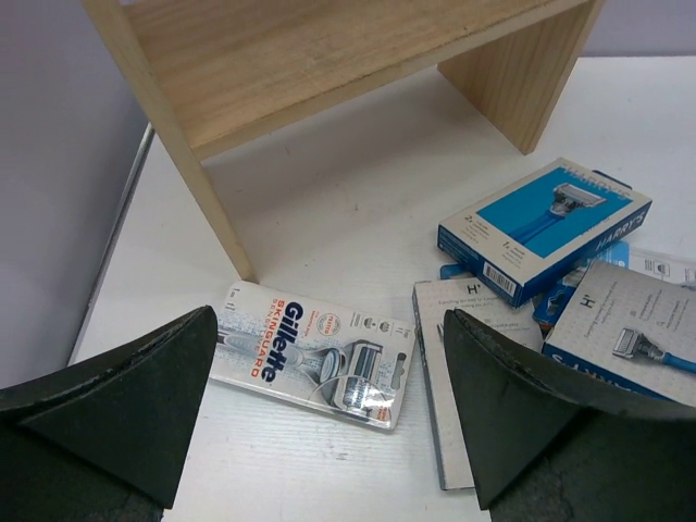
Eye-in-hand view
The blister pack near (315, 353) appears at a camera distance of 0.415 metres.
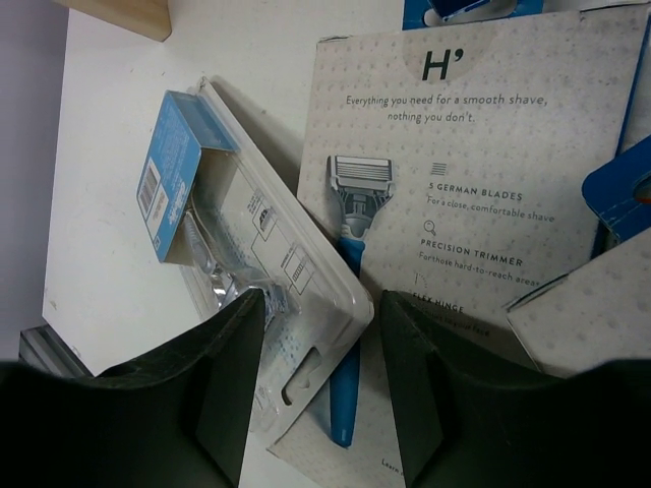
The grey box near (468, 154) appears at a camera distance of 0.130 metres.
